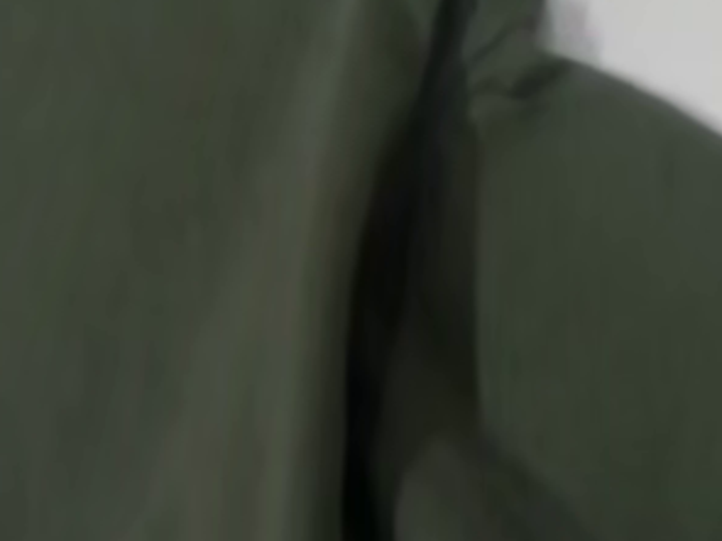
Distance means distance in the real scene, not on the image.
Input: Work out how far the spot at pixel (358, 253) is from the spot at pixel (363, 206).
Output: 0.9 centimeters.
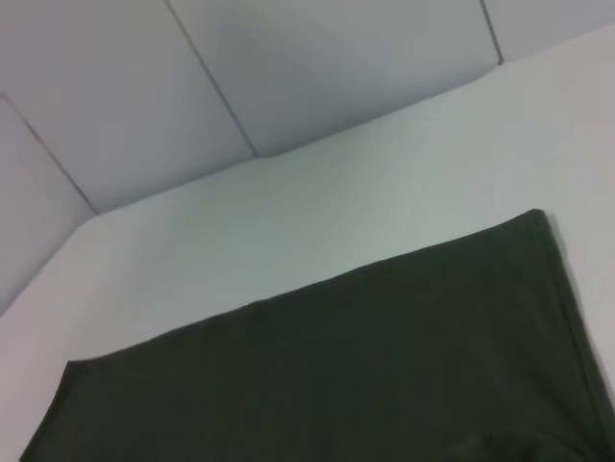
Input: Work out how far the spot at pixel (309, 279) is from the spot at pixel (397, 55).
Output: 36.8 centimeters.
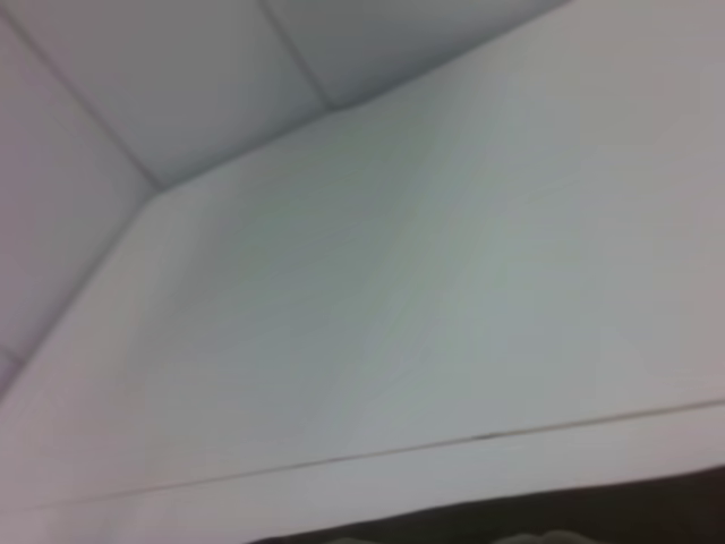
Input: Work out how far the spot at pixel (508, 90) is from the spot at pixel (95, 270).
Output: 67.5 centimeters.
